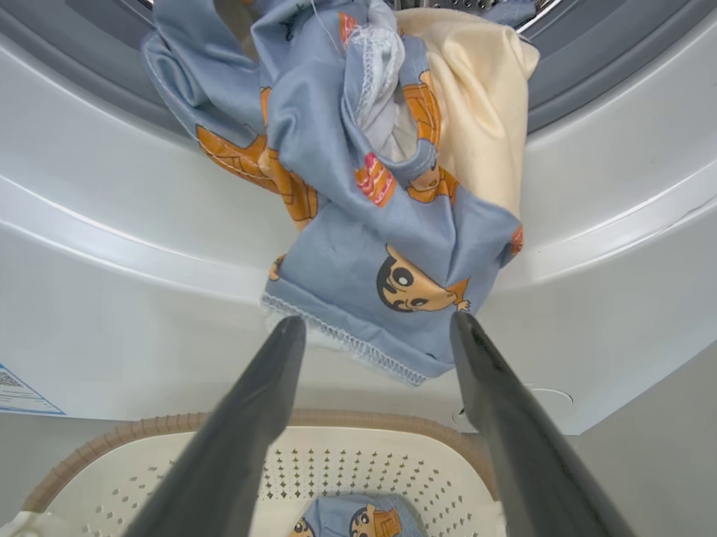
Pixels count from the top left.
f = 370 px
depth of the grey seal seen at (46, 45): 15.1 cm.
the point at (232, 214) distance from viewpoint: 19.7 cm.
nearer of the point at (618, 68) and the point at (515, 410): The point at (515, 410).
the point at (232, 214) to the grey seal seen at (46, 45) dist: 10.0 cm.
